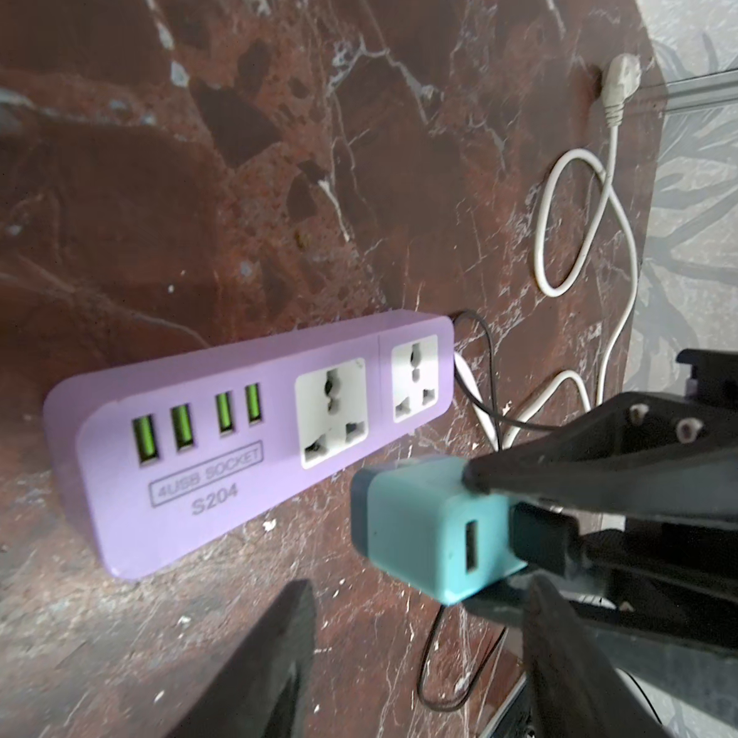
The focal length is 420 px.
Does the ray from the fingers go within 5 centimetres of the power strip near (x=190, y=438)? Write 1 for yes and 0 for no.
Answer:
0
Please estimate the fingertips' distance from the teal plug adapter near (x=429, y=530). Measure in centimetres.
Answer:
1.7
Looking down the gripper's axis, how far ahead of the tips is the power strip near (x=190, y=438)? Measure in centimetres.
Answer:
3.9
